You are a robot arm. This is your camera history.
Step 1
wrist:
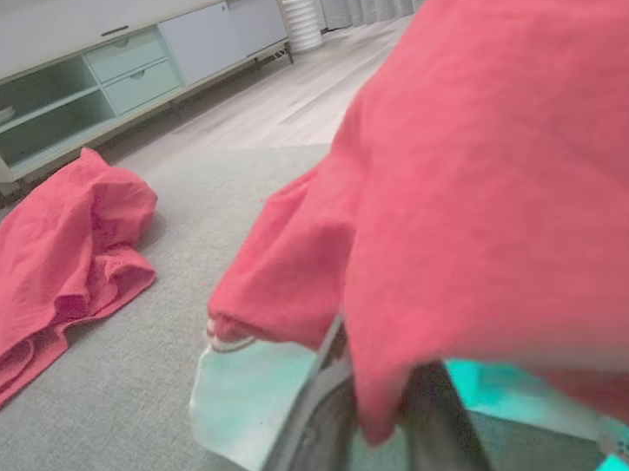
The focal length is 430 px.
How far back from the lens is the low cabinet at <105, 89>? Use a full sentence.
Seen from the camera, the low cabinet at <105, 89> lies at a depth of 2179 mm.
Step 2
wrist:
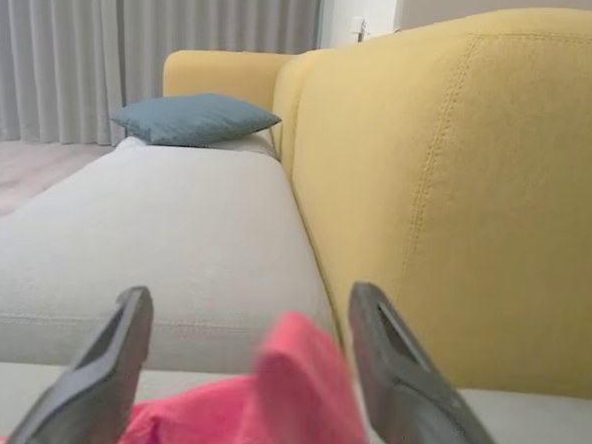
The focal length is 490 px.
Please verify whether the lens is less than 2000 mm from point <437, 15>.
Yes.
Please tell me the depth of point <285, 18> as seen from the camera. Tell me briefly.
The camera sees point <285, 18> at a depth of 3496 mm.
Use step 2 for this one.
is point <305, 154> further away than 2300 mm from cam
No.
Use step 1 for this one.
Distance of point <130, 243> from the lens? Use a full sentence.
Seen from the camera, point <130, 243> lies at a depth of 338 mm.
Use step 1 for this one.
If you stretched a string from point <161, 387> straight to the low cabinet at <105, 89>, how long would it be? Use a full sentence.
Measured point to point, point <161, 387> and the low cabinet at <105, 89> are 2286 mm apart.
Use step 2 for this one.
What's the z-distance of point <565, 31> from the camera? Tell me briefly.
Point <565, 31> is at a depth of 464 mm.
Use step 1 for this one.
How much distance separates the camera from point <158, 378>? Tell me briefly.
Looking through the camera, point <158, 378> is about 212 mm away.
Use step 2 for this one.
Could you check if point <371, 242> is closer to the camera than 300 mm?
No.
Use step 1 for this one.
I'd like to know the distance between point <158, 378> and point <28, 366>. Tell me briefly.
Point <158, 378> and point <28, 366> sit about 102 mm from each other.
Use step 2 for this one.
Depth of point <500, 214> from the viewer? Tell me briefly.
By my estimate, point <500, 214> is 466 mm from the camera.
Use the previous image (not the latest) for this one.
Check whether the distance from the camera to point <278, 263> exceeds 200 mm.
No.
